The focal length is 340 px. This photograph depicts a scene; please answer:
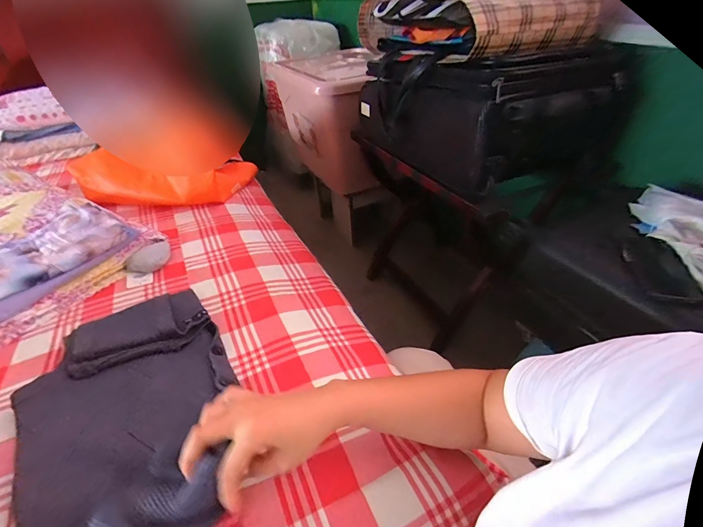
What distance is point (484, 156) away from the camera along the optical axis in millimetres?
668

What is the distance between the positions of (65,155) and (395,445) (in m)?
1.52

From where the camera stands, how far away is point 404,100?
29.88 inches

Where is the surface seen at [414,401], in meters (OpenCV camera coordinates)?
(0.074, 0.162, 0.401)

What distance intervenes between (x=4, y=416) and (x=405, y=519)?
1.837 feet

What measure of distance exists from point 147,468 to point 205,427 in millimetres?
76

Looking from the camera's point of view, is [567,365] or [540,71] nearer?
[567,365]

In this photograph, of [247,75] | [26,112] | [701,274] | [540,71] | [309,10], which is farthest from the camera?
[247,75]

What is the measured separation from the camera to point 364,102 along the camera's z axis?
93.5 cm

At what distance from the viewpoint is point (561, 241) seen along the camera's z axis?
63.6 centimetres

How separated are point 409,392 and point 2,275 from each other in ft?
2.43

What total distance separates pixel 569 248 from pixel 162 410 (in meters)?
0.69

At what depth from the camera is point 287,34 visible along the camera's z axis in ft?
4.89

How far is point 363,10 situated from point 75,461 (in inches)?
40.83

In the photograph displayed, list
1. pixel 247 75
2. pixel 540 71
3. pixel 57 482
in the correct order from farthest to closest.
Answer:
pixel 247 75, pixel 540 71, pixel 57 482

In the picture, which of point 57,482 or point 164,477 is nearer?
point 164,477

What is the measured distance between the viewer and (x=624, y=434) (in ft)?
0.70

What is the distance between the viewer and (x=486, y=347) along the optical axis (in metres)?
1.02

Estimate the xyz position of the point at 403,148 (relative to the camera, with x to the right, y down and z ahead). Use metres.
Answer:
(0.127, -0.283, 0.834)

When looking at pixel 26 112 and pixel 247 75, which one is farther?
pixel 247 75

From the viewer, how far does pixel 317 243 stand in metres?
1.85

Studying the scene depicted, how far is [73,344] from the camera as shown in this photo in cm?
54.2

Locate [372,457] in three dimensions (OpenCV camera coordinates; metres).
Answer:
(0.026, 0.240, 0.423)
